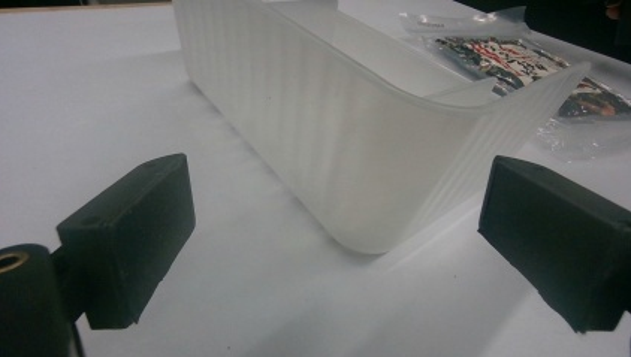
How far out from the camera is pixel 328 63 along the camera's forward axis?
114mm

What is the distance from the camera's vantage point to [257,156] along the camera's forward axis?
20.9 centimetres

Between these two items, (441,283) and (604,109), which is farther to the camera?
(604,109)

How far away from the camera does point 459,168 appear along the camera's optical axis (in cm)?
12.7

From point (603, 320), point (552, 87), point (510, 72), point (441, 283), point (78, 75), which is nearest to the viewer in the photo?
point (603, 320)

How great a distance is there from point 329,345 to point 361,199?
6.0 cm

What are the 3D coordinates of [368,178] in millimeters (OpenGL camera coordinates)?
(20, 0, -125)

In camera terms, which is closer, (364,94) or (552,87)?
(364,94)

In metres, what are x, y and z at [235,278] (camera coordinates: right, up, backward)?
(-0.036, -0.045, -0.145)

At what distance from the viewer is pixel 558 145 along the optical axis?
10.83 inches

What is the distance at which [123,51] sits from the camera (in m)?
0.285

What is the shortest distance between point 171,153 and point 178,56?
0.140 meters

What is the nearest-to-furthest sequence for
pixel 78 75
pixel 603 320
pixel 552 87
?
1. pixel 603 320
2. pixel 552 87
3. pixel 78 75

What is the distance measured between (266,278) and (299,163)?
5.7 centimetres

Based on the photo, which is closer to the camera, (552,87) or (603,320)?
(603,320)

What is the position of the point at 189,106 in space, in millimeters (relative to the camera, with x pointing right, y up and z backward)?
(-93, 53, -239)

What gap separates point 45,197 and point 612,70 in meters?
0.643

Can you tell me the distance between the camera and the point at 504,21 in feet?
1.716

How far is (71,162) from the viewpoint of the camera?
18.2cm

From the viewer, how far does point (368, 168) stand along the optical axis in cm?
12.2

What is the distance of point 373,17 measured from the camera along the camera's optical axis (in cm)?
47.7

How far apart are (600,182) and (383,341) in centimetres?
22.7

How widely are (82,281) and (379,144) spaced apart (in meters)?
0.089
